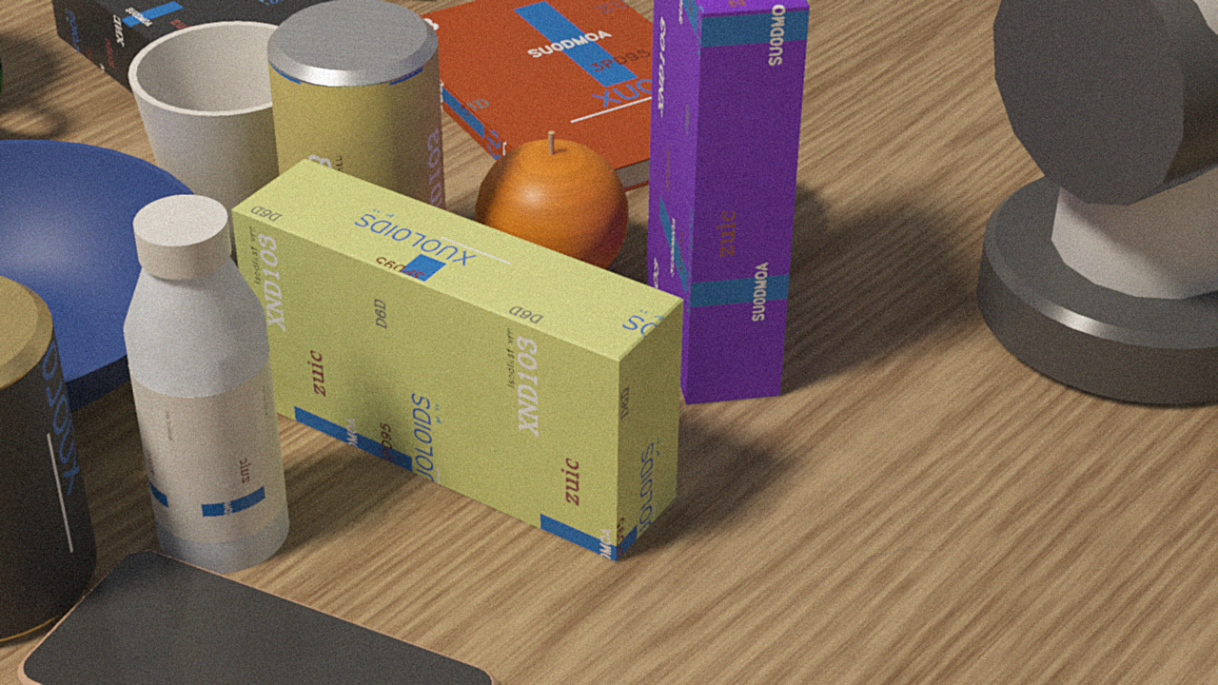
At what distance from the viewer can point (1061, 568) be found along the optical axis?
2.394 feet

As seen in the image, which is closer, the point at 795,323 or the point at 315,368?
the point at 315,368

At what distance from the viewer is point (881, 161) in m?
0.948

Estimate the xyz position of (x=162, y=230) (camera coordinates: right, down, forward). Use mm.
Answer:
(-144, -36, 656)

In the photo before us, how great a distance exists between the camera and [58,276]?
2.807 ft

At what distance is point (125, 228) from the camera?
85.2 centimetres

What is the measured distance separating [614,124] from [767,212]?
20.7 cm

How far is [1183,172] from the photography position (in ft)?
2.423

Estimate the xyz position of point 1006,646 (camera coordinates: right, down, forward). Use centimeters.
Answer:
(13.6, 10.4, 69.8)

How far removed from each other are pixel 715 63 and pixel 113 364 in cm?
24.4

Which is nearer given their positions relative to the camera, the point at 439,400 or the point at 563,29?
the point at 439,400

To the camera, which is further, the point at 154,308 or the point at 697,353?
the point at 697,353

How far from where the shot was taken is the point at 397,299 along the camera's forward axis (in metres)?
0.720

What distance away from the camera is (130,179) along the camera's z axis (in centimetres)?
85.2

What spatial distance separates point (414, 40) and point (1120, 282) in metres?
0.292

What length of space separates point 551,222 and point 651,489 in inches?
5.54

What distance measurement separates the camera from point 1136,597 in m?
0.718
